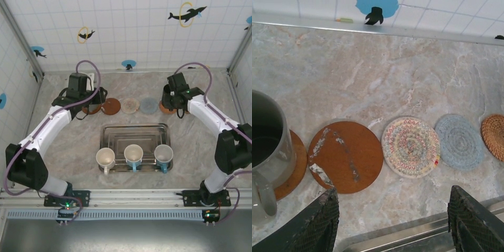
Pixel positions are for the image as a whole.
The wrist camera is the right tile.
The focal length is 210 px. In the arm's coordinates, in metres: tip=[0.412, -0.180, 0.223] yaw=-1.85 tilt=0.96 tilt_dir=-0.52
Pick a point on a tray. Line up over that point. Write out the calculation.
Tray: at (433, 231)
Where the gripper would land: (341, 213)
Gap right in the picture ≈ 0.134 m
Gap up in the picture ≈ -0.023 m
Picture right, in the arm's axes = (cos(yaw), sin(yaw)) = (cos(-1.85), sin(-1.85)) = (-0.276, -0.961)
Picture up, in the arm's axes = (-sin(yaw), cos(yaw)) = (0.961, -0.276)
Move = gap right × picture right + gap up × picture up = 0.134 × (-0.276, -0.961) + (-0.023) × (0.961, -0.276) = (-0.059, -0.122) m
Target = tip + move = (0.412, -0.180) + (-0.059, -0.122) = (0.353, -0.302) m
Length of the move = √((-0.059)² + (-0.122)²) = 0.136 m
Lined up to begin with (within 0.02 m)? 0.136 ≥ 0.02, so no
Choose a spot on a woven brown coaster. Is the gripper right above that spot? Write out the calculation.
Woven brown coaster: at (503, 137)
Where the gripper would land: (341, 213)
Gap right in the picture ≈ 0.310 m
Gap up in the picture ≈ 0.146 m
Picture right, in the arm's axes = (cos(yaw), sin(yaw)) = (cos(-1.85), sin(-1.85)) = (-0.276, -0.961)
Picture up, in the arm's axes = (-sin(yaw), cos(yaw)) = (0.961, -0.276)
Move = gap right × picture right + gap up × picture up = 0.310 × (-0.276, -0.961) + 0.146 × (0.961, -0.276) = (0.055, -0.338) m
Target = tip + move = (0.412, -0.180) + (0.055, -0.338) = (0.467, -0.518) m
Length of the move = √(0.055² + (-0.338)²) = 0.342 m
Lined up (within 0.02 m)? 0.342 ≥ 0.02, so no
